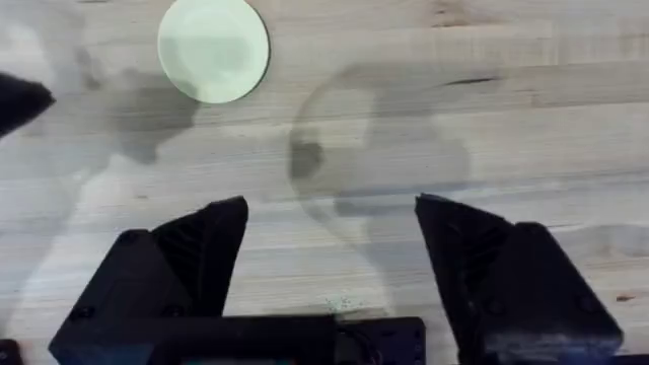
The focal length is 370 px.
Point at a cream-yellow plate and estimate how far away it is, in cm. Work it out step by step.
Position in the image: (213, 34)
Edge pixels: (158, 51), (269, 51)
Size in pixels = 269 − 158 = 111 px
Physical size ≈ 11.7 cm
Depth = focal length × physical size / size in pixels = 370 × 11.7 / 111 = 39.0 cm
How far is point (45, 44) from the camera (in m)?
0.39
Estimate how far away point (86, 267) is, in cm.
43.5
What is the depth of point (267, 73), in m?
0.40
